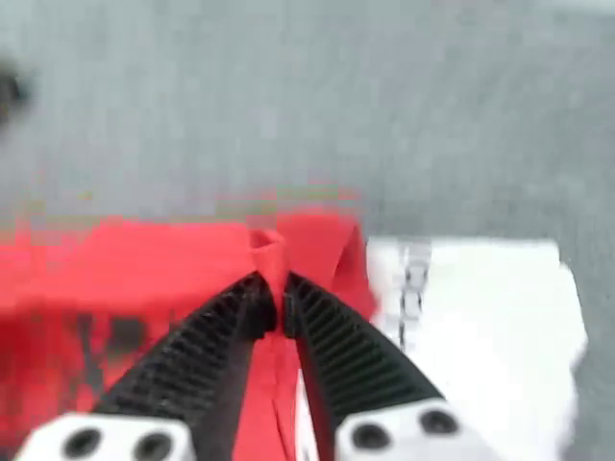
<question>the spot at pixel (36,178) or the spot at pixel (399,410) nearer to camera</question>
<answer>The spot at pixel (399,410) is closer.</answer>
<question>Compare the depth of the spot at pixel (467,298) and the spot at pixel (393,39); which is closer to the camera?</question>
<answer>The spot at pixel (467,298) is closest.</answer>
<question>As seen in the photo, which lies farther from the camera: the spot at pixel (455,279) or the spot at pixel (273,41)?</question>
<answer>It's the spot at pixel (273,41).</answer>
